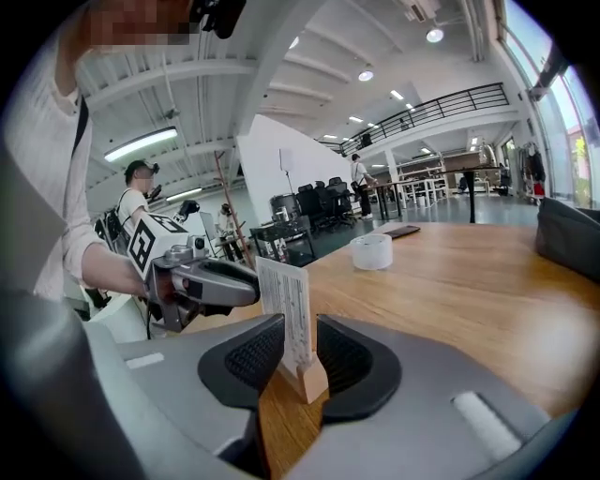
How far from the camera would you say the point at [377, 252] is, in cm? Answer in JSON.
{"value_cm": 31.3}
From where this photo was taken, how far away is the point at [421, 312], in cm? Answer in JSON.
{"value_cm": 16.3}
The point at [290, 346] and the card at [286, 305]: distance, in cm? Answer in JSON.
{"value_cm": 4.8}
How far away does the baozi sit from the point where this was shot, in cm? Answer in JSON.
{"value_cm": null}
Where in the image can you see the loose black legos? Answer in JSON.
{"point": null}
